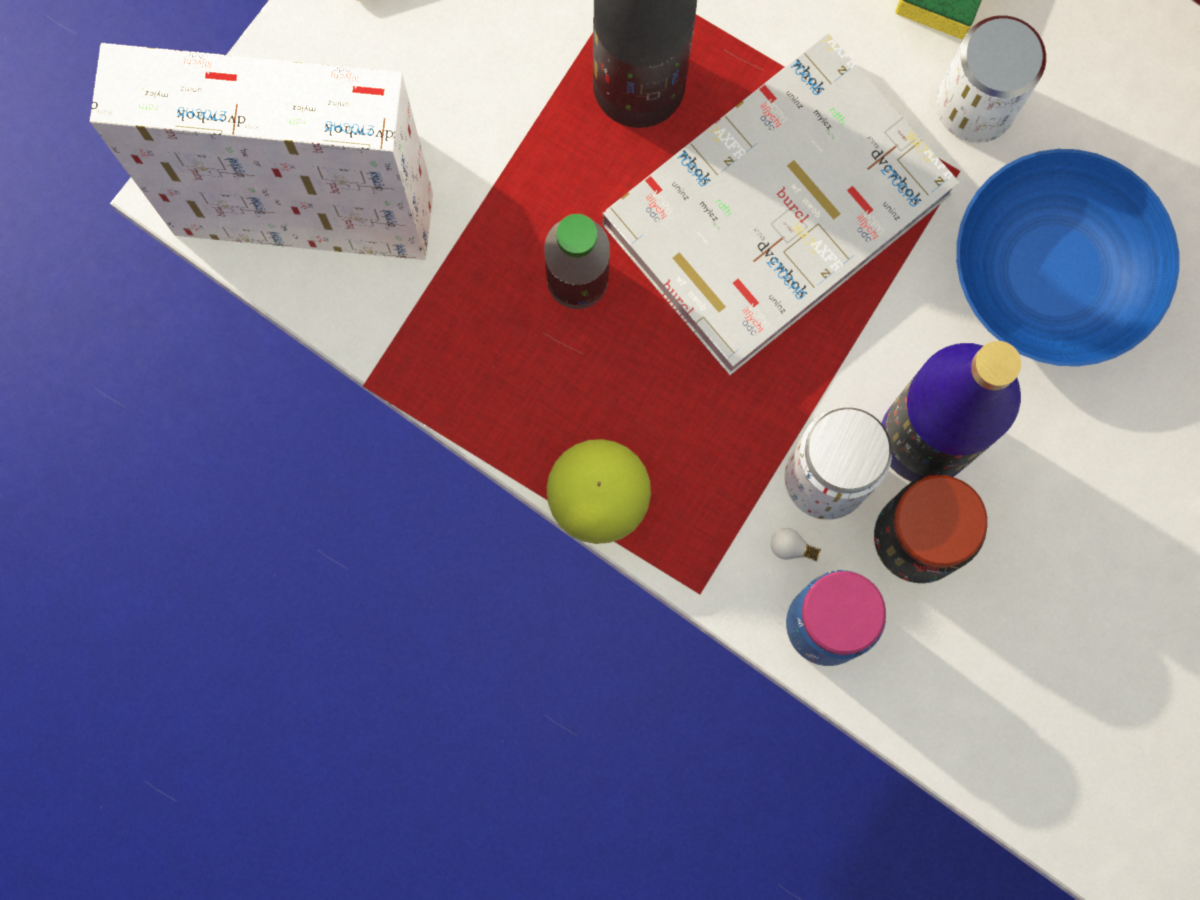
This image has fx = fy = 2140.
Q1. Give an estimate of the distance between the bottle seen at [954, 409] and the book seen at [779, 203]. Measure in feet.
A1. about 0.9 ft

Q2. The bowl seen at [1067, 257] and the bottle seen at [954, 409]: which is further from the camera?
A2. the bowl

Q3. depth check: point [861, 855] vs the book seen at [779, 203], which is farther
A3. point [861, 855]

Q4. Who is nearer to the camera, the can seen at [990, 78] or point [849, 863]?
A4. the can seen at [990, 78]

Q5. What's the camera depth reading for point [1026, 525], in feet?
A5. about 5.6 ft

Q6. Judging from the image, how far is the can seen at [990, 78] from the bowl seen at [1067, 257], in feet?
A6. about 0.6 ft

